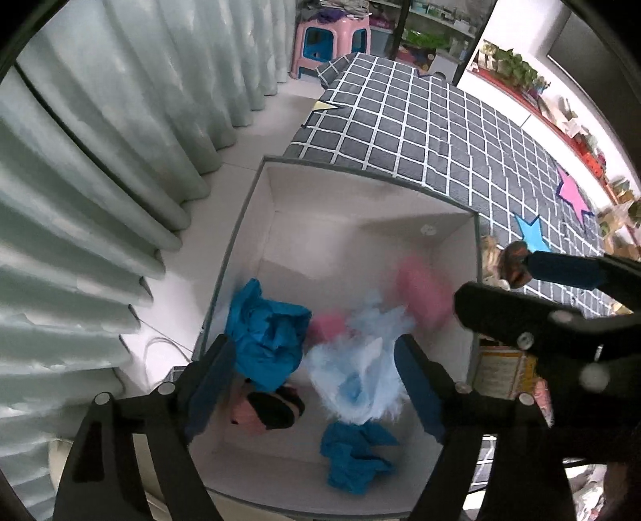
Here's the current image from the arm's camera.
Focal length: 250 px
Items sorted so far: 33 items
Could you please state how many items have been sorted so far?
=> A total of 33 items have been sorted so far.
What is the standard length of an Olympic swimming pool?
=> 50 metres
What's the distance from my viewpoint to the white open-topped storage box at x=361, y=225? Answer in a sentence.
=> The range from the camera to the white open-topped storage box at x=361, y=225 is 27.2 centimetres.
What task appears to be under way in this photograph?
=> Picking up or sorting crumpled items
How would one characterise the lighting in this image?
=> Bright indoor lighting
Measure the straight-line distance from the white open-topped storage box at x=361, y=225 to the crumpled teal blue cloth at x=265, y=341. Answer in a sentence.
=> The distance from the white open-topped storage box at x=361, y=225 to the crumpled teal blue cloth at x=265, y=341 is 16.6 centimetres.
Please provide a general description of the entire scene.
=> Black gripper arms extend over a pale, open-topped container holding crumpled blue, pink and whitish items. A dark cloth with a white grid pattern and colourful stars lies beside it, and a pale, pleated curtain hangs on the left. Shelving and a pink stool are visible in the background.
